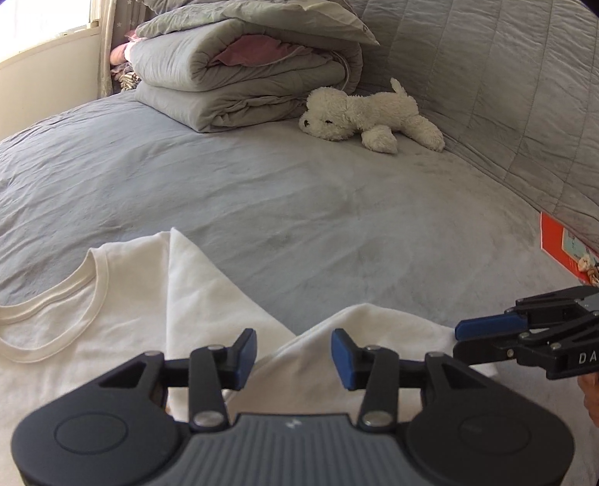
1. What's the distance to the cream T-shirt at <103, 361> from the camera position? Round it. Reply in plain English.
The camera sees the cream T-shirt at <103, 361> at a depth of 7 inches.
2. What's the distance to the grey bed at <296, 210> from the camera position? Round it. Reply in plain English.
The camera sees the grey bed at <296, 210> at a depth of 14 inches.
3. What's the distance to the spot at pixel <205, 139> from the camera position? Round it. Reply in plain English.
The camera sees the spot at pixel <205, 139> at a depth of 20 inches.
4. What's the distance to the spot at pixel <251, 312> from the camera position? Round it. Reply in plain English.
The camera sees the spot at pixel <251, 312> at a depth of 8 inches.
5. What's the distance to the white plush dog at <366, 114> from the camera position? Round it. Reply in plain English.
The camera sees the white plush dog at <366, 114> at a depth of 21 inches.
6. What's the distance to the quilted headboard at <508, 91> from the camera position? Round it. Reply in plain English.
The camera sees the quilted headboard at <508, 91> at a depth of 19 inches.
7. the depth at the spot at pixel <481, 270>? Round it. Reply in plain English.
The camera sees the spot at pixel <481, 270> at a depth of 12 inches.
